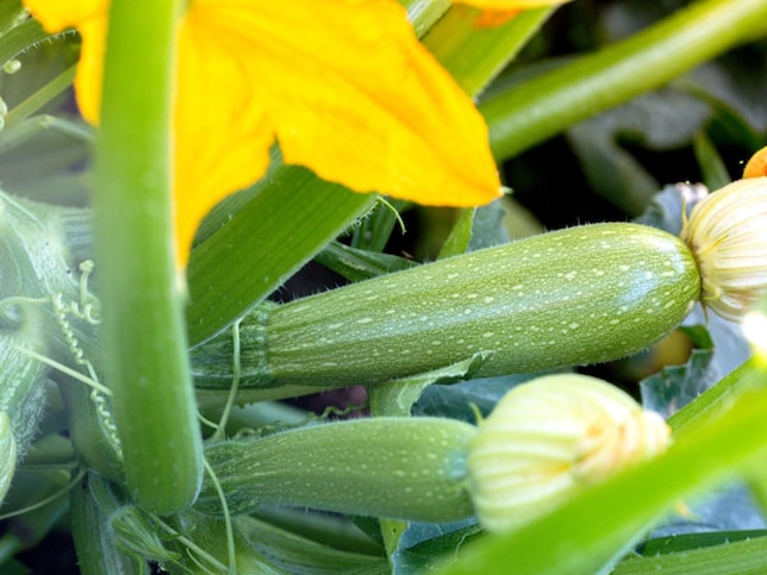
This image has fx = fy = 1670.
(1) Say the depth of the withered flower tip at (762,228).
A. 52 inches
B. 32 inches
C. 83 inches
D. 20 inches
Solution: D
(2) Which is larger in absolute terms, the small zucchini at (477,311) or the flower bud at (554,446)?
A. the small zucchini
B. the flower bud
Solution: A
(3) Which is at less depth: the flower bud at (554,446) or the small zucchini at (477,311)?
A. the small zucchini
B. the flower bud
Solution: B
